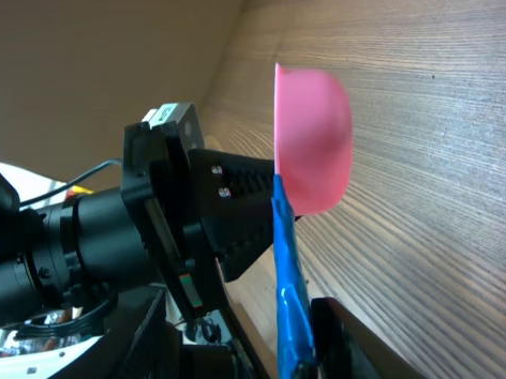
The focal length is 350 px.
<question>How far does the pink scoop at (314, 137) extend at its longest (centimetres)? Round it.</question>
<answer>7 cm</answer>
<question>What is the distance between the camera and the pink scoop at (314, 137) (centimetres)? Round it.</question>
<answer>15 cm</answer>
